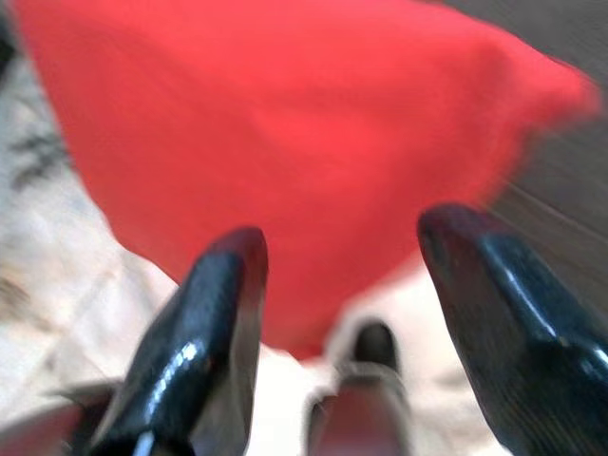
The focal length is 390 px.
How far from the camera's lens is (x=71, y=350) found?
0.776 meters

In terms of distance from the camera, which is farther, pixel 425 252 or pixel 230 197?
pixel 230 197

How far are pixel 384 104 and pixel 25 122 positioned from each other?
93.0cm

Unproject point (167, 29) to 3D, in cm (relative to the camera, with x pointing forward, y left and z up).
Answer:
(24.2, 8.5, 12.4)

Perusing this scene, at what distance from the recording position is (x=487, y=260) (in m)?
0.066

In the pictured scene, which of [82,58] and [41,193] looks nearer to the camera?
[82,58]

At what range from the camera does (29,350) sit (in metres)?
0.799

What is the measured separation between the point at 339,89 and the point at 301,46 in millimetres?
37

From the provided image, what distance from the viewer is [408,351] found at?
62.7 centimetres

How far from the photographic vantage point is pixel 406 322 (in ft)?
2.071

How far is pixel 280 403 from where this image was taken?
26.36 inches

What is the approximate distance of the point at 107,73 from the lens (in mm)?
271

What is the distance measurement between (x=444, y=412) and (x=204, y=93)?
607 millimetres

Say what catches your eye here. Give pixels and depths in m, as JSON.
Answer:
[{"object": "red pillow", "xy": [304, 123], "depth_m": 0.210}]

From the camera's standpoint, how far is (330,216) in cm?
23.8

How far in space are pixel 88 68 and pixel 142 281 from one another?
54.2cm

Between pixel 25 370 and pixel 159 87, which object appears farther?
pixel 25 370

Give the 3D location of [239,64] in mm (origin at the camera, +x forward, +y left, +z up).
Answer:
(223, 36, 94)
